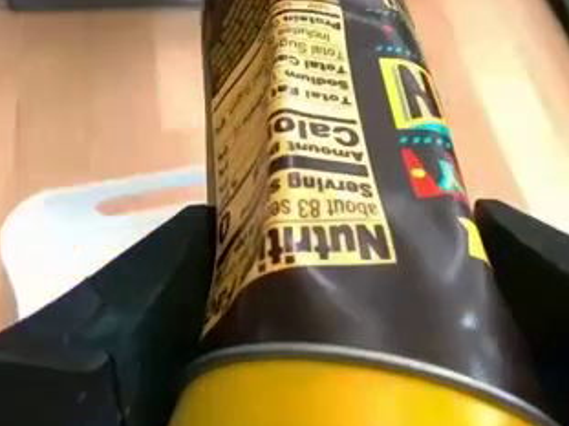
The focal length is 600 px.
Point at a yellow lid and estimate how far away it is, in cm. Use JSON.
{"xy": [284, 410], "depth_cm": 6.0}
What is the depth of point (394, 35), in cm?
11.2
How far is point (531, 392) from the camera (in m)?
0.07
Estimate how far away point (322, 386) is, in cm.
6.1
